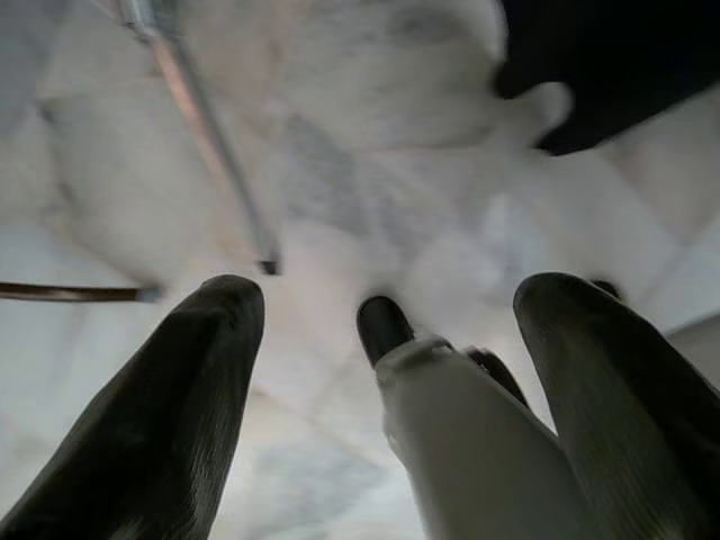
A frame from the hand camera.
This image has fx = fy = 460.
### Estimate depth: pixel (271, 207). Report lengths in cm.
62.9cm

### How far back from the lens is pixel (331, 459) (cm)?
64.2cm

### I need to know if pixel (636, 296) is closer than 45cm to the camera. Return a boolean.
false

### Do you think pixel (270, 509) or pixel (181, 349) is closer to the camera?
pixel (181, 349)

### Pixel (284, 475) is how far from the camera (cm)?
64.6cm

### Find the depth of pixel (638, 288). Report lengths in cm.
62.9cm

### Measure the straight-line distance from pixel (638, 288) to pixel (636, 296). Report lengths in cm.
1.1cm

